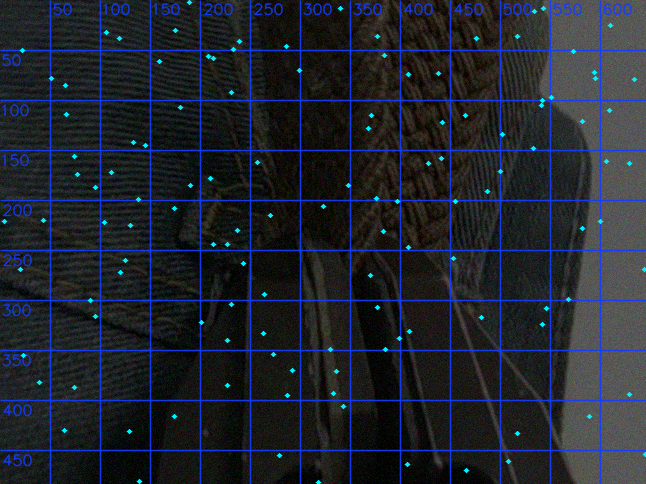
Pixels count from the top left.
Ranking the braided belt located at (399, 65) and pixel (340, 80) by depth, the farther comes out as the braided belt located at (399, 65).
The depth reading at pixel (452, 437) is 6 centimetres.
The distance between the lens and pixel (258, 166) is 11 centimetres.
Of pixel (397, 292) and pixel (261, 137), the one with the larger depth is pixel (261, 137).
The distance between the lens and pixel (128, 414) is 9 centimetres.
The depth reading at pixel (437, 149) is 10 centimetres.
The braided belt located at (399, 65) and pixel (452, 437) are 6 centimetres apart.
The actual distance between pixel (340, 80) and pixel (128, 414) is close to 5 centimetres.
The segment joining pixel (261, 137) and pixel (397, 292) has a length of 5 centimetres.
